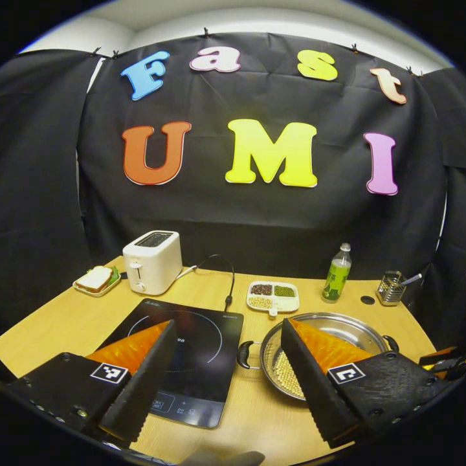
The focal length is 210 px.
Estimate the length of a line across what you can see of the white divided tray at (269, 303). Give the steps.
True size ≈ 14.9 cm
Edges: (246, 297), (299, 300)
Size in pixels = √((299 - 246)² + (300 - 297)²) = 53 px
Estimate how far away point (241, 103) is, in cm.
61.4
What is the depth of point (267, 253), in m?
0.76
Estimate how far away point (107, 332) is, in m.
0.36
